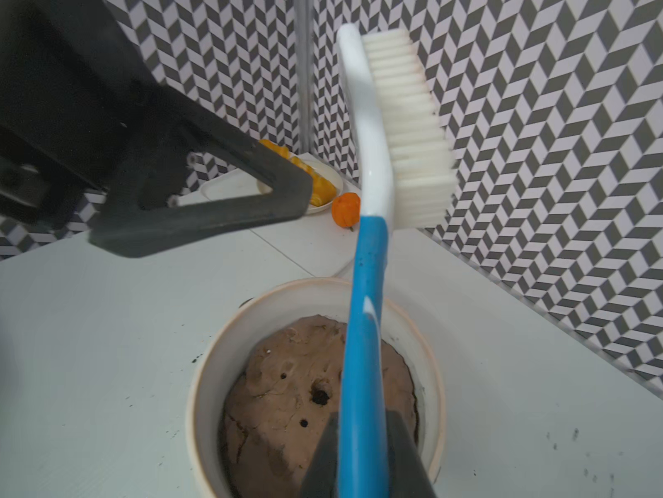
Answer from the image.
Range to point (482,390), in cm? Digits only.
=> 39
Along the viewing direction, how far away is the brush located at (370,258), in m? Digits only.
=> 0.08
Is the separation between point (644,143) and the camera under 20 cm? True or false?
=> false
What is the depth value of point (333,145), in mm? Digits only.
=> 728
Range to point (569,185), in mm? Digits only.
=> 401
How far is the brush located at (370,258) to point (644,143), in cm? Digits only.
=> 47
